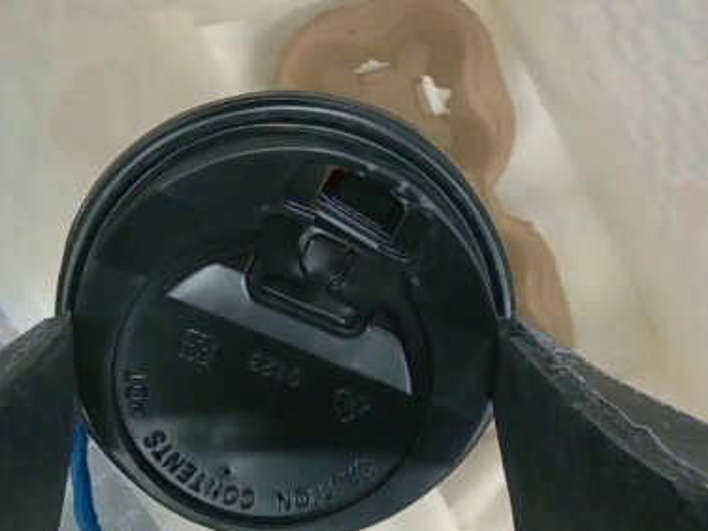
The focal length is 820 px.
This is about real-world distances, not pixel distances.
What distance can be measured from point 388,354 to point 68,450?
0.058 meters

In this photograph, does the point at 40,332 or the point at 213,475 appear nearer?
the point at 40,332

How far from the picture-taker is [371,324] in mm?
148

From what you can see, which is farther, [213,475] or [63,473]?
[213,475]

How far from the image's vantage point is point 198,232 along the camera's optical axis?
13.9 centimetres

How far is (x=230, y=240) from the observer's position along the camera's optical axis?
14.1 centimetres

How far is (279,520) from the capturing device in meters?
0.154

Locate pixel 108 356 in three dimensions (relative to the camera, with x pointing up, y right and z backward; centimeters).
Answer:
(-1.6, -4.4, -14.2)

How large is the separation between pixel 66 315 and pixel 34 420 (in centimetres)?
2.9

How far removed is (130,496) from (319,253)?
0.966 ft

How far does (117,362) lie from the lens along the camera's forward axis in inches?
5.64

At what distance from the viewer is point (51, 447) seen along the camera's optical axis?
0.121 meters

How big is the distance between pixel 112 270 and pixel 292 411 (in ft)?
0.138

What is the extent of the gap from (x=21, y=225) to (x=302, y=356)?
0.271m

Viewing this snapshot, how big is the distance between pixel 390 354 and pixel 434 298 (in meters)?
0.013

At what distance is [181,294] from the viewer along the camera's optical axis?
0.142 m

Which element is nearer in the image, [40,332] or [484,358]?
[40,332]

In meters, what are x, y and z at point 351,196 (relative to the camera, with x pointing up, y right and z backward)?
(0.012, -0.001, -0.142)

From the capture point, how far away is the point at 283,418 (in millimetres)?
151

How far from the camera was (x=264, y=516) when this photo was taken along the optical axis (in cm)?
15.3

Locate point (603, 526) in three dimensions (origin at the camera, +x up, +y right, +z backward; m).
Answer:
(-0.030, 0.029, -0.097)
